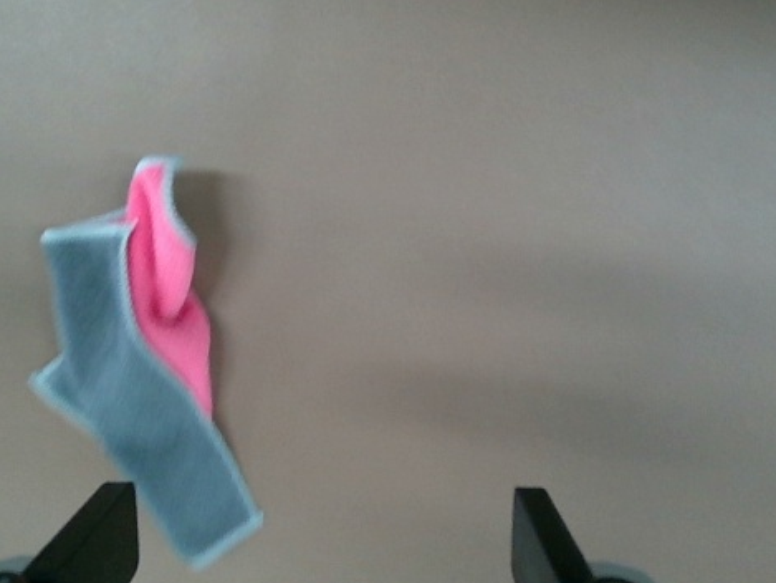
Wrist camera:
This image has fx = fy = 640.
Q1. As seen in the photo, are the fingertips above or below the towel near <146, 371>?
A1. Below.

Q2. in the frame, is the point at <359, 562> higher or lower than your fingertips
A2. Lower.

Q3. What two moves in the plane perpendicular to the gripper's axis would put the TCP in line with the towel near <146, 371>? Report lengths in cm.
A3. 12.9cm left / 3.4cm down.

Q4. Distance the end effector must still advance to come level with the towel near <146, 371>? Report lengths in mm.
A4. Around 235mm.

